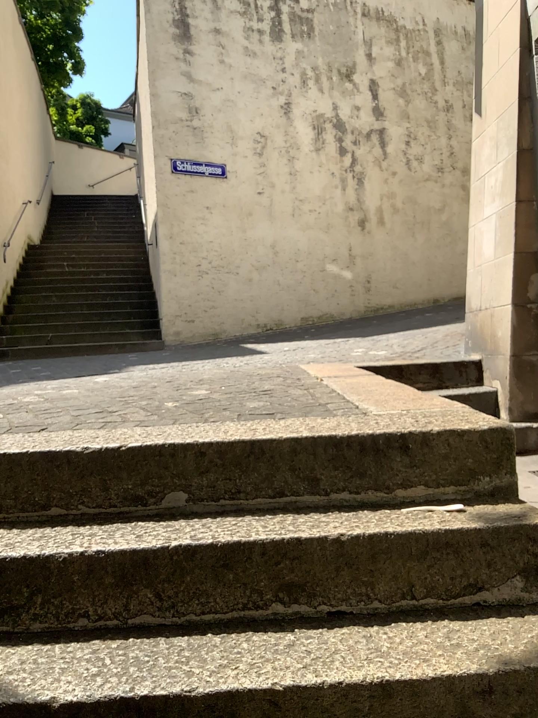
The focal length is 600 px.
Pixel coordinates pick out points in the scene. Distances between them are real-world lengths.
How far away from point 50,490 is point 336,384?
124 cm

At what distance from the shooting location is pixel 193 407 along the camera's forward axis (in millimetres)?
2211

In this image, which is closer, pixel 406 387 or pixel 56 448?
pixel 56 448

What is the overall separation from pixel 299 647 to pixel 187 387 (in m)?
1.58

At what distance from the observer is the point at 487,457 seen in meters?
1.62

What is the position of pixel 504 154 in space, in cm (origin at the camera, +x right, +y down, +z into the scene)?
(140, -121, 361)

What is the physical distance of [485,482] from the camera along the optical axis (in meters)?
1.63

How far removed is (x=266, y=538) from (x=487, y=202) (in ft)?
10.1

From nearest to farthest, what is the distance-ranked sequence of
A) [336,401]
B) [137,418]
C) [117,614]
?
[117,614], [137,418], [336,401]

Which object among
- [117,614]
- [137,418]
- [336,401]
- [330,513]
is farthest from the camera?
[336,401]

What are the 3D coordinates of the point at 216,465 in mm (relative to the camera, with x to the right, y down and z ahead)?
(-145, 290, 1613)

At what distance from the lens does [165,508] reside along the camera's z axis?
5.33 feet

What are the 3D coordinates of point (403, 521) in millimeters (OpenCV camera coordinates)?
(318, 393, 1438)

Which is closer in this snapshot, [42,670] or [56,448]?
[42,670]

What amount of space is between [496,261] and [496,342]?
509 millimetres

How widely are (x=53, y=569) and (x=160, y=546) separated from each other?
0.24 m

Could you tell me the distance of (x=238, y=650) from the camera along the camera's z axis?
1.22 meters

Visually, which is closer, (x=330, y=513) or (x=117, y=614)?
(x=117, y=614)

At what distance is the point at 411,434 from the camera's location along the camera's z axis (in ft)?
5.31

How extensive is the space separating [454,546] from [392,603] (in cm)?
19

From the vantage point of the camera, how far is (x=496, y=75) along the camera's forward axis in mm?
3609

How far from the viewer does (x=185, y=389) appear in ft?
8.55

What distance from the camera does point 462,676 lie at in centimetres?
112
